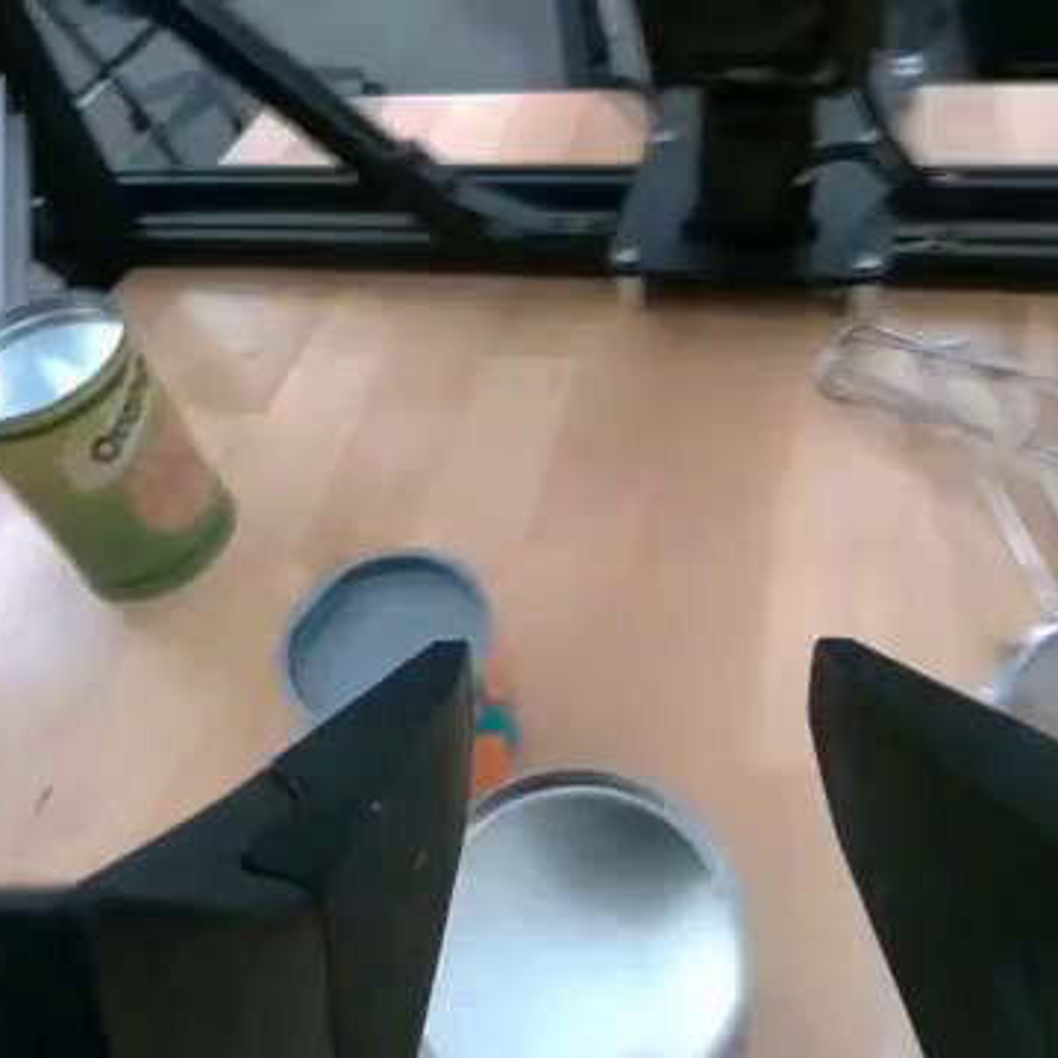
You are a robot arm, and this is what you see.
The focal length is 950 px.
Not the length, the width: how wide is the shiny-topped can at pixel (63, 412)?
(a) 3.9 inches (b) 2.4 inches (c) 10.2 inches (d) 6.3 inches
(b) 2.4 inches

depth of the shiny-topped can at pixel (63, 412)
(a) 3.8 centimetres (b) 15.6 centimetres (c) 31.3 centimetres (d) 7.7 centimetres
(c) 31.3 centimetres

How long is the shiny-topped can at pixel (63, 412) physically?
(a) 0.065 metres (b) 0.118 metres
(b) 0.118 metres

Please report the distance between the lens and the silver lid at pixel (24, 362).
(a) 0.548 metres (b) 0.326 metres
(b) 0.326 metres

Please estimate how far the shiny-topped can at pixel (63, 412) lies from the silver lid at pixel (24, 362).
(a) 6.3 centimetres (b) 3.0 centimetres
(b) 3.0 centimetres

